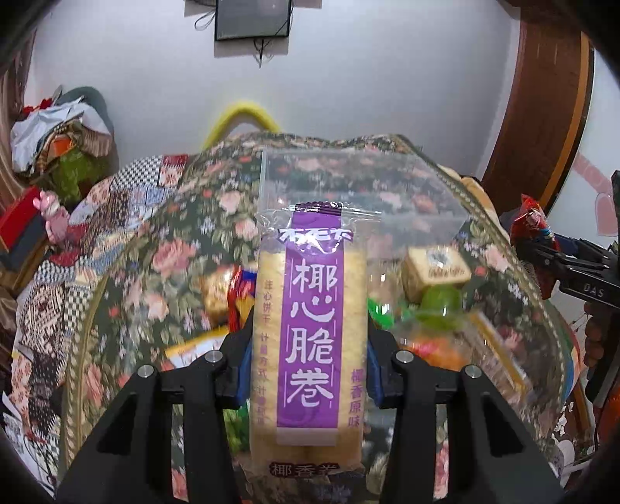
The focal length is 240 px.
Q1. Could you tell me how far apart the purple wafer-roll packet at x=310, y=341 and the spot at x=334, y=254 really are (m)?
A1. about 0.035 m

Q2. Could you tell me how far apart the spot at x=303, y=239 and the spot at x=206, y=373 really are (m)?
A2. about 0.063 m

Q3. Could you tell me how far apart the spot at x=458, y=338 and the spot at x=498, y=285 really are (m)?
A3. about 0.165 m

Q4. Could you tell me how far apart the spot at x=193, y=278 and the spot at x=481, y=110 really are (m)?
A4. about 2.288 m

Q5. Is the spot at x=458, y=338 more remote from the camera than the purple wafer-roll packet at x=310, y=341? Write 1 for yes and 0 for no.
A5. 1

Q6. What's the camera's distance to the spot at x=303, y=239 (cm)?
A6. about 9.7 cm

